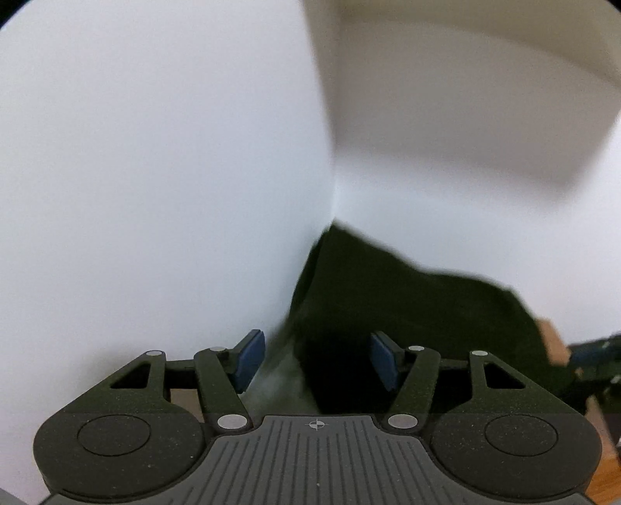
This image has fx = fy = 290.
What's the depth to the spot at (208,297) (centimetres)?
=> About 15.9 cm
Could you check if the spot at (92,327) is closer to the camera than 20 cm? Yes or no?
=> Yes
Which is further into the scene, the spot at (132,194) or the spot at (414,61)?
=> The spot at (414,61)
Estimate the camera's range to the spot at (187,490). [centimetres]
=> About 3.5 cm
